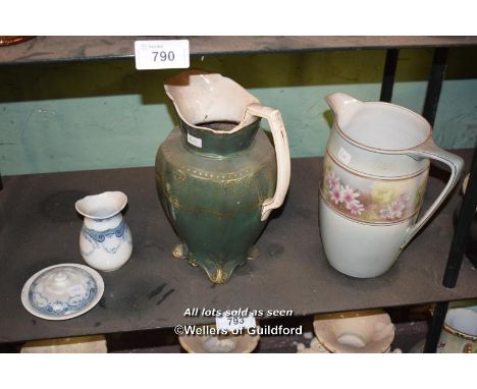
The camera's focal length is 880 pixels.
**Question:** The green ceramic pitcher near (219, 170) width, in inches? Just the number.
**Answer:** 8

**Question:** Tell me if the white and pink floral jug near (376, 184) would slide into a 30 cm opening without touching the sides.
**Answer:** Yes.

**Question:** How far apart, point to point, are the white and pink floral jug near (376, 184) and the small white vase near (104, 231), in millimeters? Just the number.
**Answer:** 422

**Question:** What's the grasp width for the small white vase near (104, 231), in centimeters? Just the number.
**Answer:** 8

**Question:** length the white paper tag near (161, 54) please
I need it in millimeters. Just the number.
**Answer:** 68

